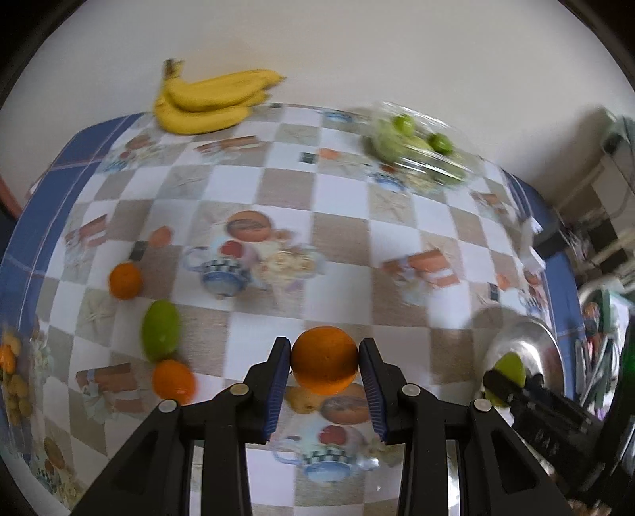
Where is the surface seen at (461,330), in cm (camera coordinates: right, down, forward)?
(16.2, 5.9, 24.5)

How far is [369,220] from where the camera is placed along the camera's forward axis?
0.910ft

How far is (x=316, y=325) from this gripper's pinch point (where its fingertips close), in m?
0.092

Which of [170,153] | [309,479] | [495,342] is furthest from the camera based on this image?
[170,153]

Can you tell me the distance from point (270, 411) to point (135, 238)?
0.864 ft

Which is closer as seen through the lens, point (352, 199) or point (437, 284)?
point (437, 284)

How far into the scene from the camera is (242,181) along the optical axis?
0.888ft

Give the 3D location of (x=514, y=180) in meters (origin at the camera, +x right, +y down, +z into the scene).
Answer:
(0.462, -0.237, 0.413)

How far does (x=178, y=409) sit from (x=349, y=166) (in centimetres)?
32.8

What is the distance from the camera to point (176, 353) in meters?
0.189

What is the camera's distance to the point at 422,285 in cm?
25.7

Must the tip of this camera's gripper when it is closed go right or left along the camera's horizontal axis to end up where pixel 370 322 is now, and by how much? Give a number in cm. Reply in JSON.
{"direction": "right", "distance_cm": 4.8}

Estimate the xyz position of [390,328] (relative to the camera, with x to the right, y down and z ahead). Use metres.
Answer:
(0.068, 0.049, 0.233)

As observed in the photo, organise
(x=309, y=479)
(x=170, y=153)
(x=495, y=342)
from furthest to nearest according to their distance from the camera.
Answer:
1. (x=170, y=153)
2. (x=495, y=342)
3. (x=309, y=479)

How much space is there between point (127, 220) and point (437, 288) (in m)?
0.385

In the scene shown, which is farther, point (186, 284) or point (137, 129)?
point (137, 129)

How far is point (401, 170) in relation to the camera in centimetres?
32.8

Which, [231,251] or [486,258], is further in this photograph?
[486,258]

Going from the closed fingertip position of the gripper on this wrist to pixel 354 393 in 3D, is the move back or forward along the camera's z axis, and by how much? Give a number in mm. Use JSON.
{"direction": "forward", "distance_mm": 73}

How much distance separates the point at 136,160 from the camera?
0.264m

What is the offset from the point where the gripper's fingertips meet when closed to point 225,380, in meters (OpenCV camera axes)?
(-0.084, 0.054, 0.059)

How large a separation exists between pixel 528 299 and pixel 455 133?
1.042 ft

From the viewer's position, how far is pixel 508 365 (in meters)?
0.156

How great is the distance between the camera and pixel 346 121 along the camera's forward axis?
36.4 cm

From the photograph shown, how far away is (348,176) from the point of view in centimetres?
30.1

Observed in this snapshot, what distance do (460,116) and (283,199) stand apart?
1.302 ft

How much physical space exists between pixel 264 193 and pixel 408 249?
0.592 ft
